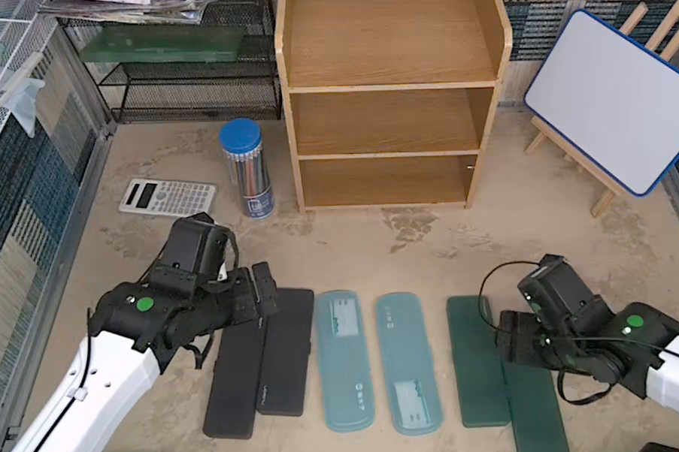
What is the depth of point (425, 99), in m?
1.01
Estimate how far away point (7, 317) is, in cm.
92.2
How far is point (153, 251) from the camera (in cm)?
102.4
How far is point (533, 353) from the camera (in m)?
0.73
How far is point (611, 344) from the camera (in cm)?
56.6
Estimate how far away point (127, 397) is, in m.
0.49
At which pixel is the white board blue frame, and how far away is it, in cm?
(646, 115), 89.2 cm
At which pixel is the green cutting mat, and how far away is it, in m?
(113, 42), 1.013 m
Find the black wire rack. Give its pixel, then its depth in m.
(210, 69), 1.182 m
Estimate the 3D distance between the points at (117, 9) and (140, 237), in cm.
42.4
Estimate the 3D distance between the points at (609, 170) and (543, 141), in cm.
14.1
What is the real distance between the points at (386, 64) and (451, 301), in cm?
40.1
